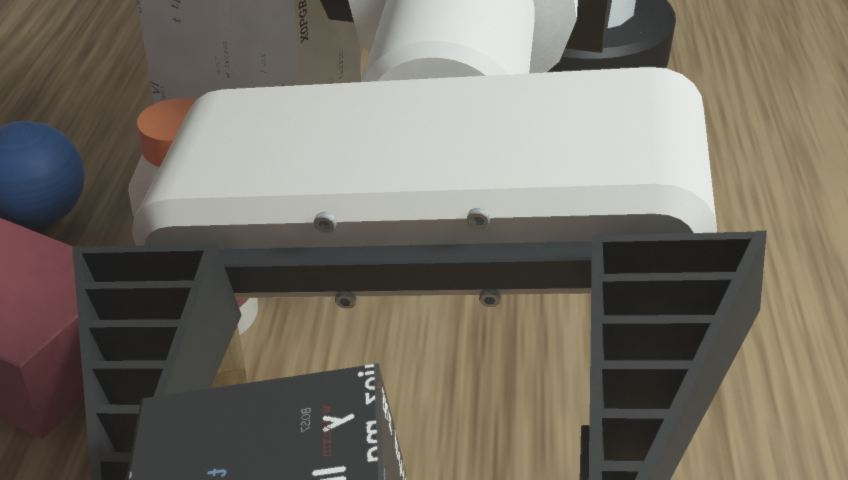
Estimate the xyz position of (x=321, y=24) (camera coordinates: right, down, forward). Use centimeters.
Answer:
(-4.0, -8.4, 41.5)

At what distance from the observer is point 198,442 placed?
0.18 meters

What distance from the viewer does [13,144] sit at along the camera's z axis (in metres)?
0.48

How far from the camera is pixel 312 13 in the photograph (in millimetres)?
408

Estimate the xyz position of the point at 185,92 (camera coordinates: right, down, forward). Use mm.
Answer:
(-105, -65, 473)

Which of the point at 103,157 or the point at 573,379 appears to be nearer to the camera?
the point at 573,379

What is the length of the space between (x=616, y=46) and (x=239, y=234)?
0.40m

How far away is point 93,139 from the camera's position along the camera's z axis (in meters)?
0.58

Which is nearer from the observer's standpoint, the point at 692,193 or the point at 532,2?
the point at 692,193

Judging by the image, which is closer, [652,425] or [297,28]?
[652,425]

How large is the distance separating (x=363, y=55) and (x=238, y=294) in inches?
16.42

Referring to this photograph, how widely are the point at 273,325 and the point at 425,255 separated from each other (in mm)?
245

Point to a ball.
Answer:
(38, 174)

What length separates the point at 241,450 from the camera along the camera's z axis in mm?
182

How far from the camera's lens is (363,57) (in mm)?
651

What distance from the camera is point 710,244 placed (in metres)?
0.21

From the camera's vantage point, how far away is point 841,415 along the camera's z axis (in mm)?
432

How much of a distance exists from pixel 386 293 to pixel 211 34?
229 millimetres
